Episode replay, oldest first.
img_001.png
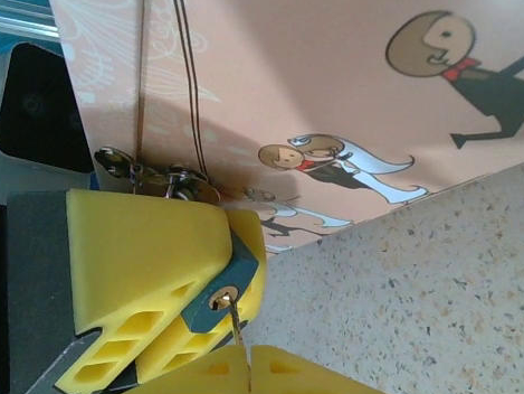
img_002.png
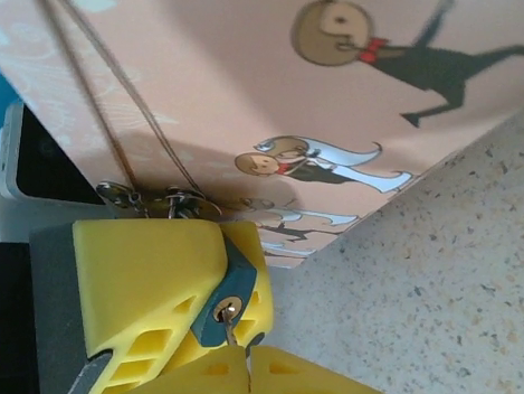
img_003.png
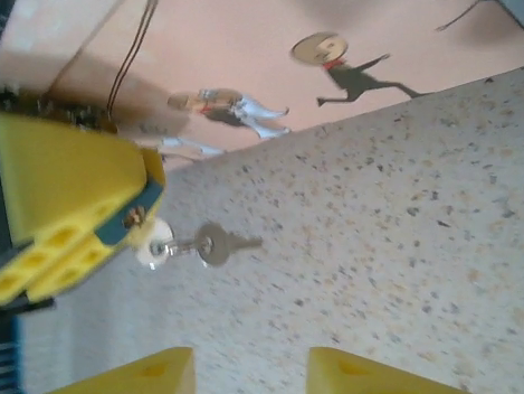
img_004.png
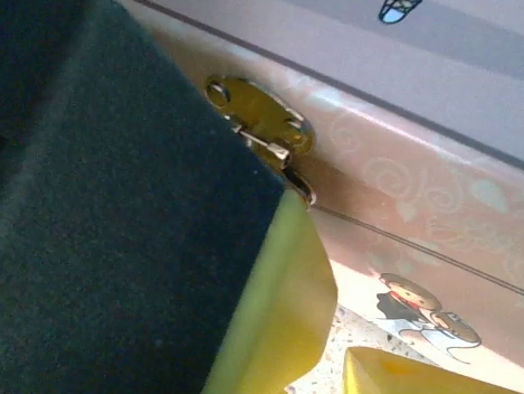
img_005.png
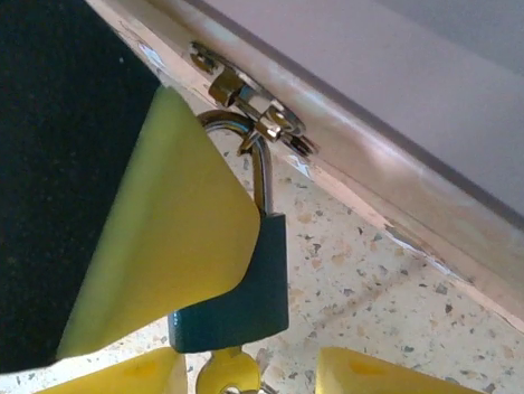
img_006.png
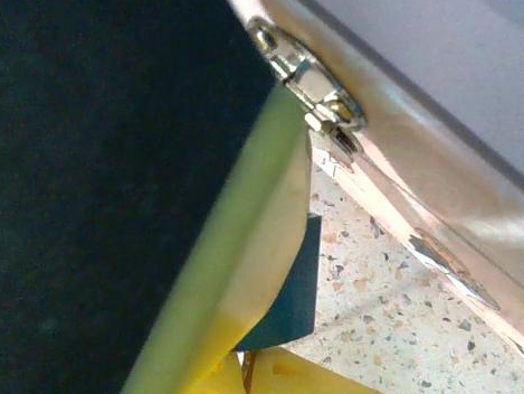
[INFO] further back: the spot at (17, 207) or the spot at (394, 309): the spot at (394, 309)
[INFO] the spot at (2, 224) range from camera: 1.2 inches
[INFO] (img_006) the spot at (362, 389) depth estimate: 2.8 inches
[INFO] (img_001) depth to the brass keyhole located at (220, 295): 4.2 inches
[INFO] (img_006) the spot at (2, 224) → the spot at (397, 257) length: 4.6 inches
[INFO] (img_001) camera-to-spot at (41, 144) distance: 6.0 inches
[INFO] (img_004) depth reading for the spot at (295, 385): 7.1 inches
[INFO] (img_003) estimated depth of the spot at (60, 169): 4.5 inches
